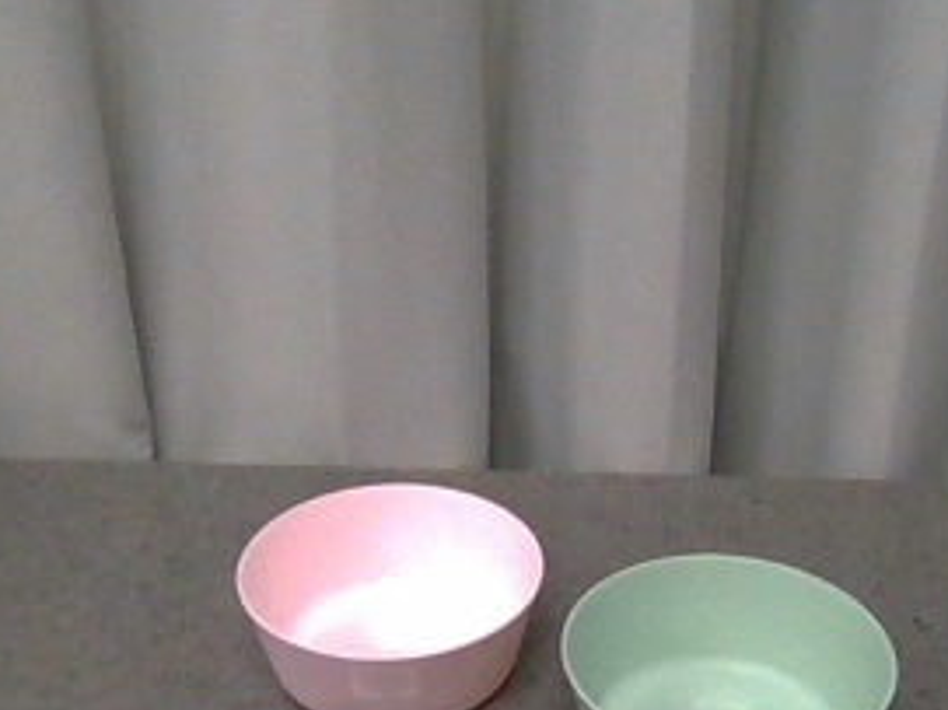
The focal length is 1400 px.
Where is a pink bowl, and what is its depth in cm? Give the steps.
Location: (390, 596)
Opposite edges: (270, 661), (532, 537)
Size in the image = √((532 - 270)² + (661 - 537)²) = 290 px
True size ≈ 12.0 cm
Distance from the camera = focal length × true size / size in the image = 1400 × 12.0 / 290 = 57.9 cm
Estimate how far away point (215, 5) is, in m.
0.598
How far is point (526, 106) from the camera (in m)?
0.639
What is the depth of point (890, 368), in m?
0.681
